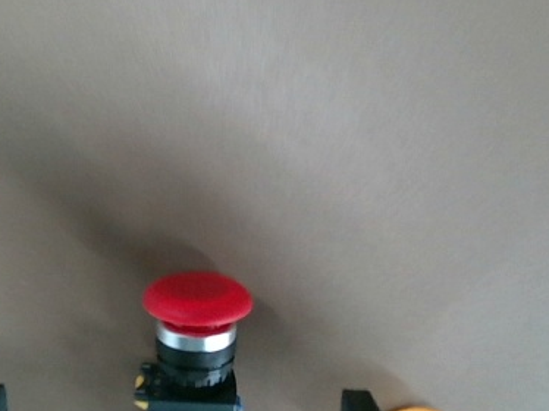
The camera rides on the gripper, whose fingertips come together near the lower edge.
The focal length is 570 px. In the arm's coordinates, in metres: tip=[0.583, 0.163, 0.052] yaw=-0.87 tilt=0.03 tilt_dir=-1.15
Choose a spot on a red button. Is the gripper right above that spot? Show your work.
Red button: pixel (194, 303)
Going straight down, the gripper lands at: (181, 364)
Offset right in the image ~ 0.005 m
Offset up in the image ~ 0.021 m
Image right, in the arm's axes = (cos(yaw), sin(yaw)) = (cos(-0.87), sin(-0.87)) = (0.645, -0.764)
Image up, in the arm's axes = (-sin(yaw), cos(yaw)) = (0.764, 0.645)
Move = offset right * image right + offset up * image up = 0.005 * (0.645, -0.764) + 0.021 * (0.764, 0.645) = (0.019, 0.010) m
Target = tip + move = (0.583, 0.163) + (0.019, 0.010) = (0.602, 0.173) m
Length of the move = sqrt(0.019**2 + 0.010**2) = 0.021 m
Lined up (within 0.02 m)? 0.021 >= 0.02, so no
